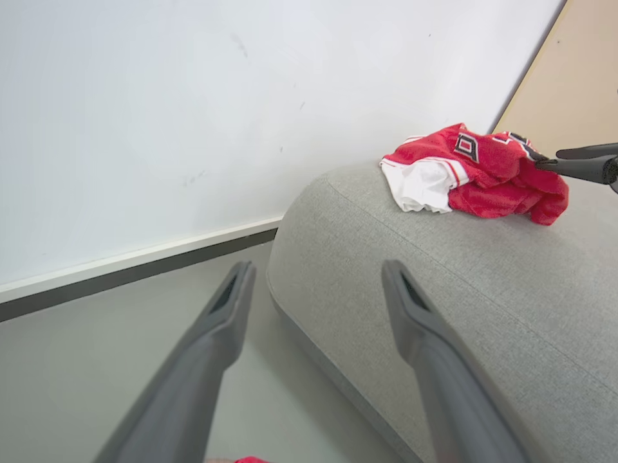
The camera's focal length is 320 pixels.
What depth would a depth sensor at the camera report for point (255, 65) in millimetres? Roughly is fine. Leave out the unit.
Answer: 527
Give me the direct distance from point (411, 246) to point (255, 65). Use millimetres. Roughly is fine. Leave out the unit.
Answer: 395
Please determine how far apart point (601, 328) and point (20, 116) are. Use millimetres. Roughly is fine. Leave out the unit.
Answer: 668
